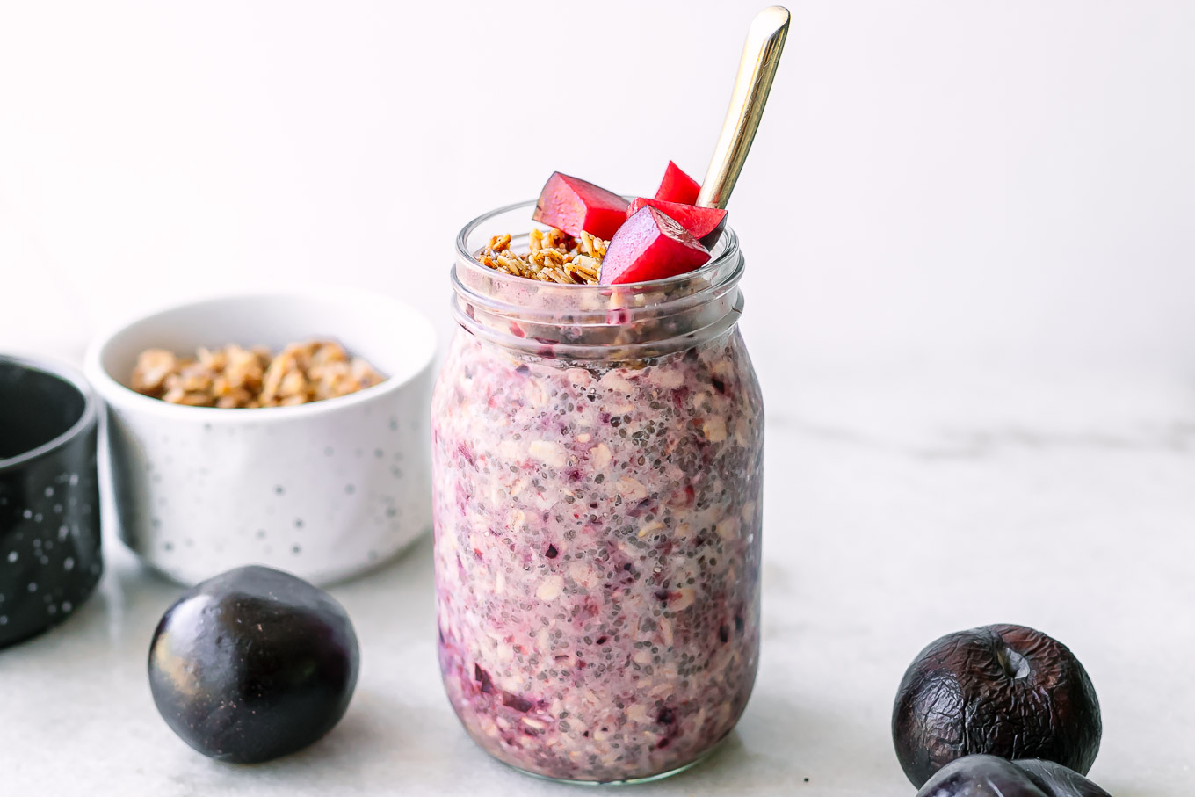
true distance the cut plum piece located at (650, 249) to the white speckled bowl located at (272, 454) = 171 mm
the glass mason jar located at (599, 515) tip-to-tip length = 140 mm
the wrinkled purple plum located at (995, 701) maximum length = 49 mm
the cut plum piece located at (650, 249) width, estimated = 22 mm
